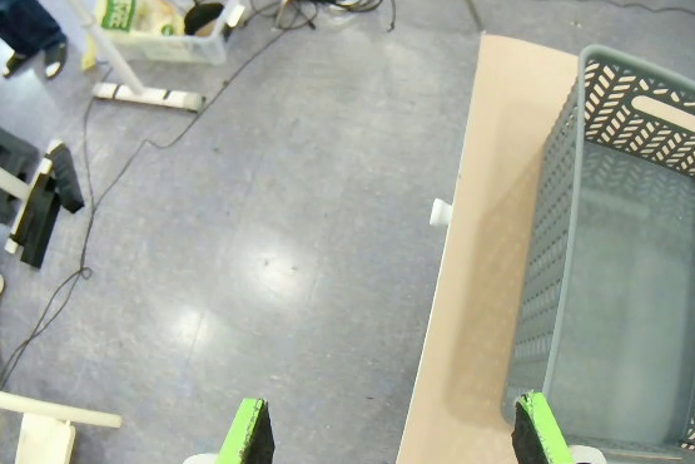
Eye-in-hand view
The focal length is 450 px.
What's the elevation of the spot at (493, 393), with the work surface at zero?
Its height is 0.0 cm.
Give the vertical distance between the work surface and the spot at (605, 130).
Its height is 3.3 cm.
